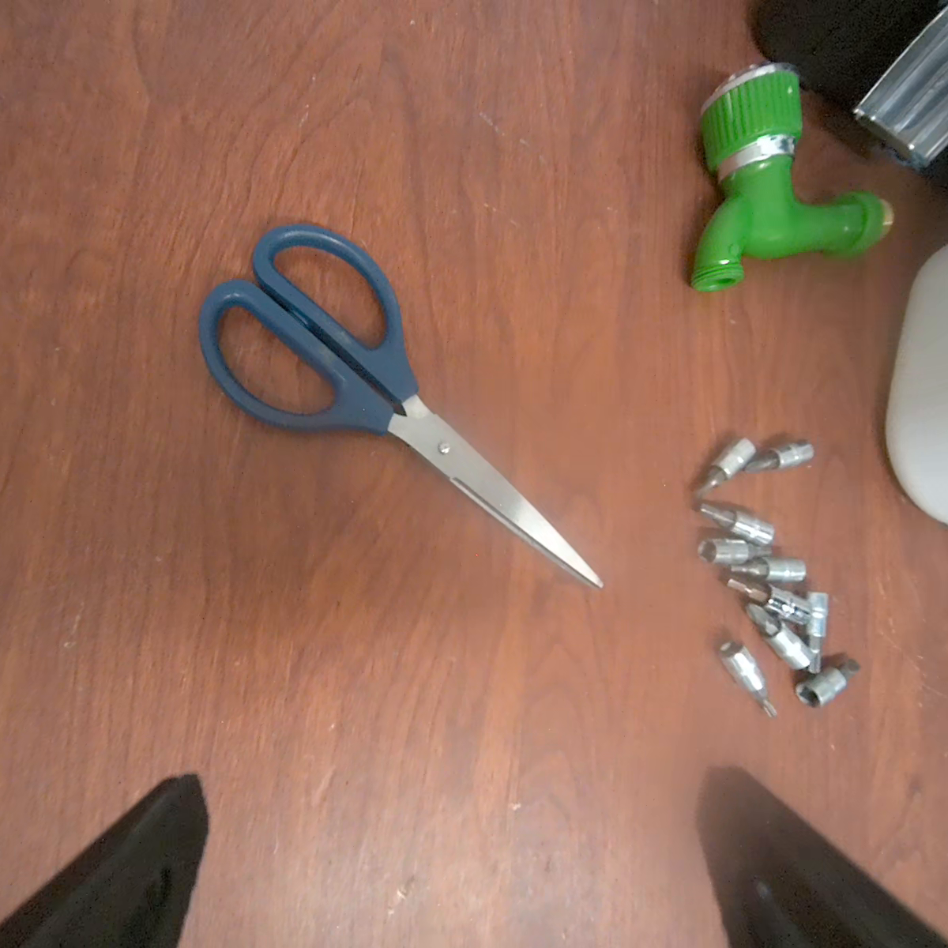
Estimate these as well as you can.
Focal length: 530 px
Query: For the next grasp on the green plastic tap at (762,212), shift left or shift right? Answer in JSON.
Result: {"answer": "right"}
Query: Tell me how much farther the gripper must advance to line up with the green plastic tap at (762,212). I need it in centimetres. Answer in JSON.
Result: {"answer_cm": 19}
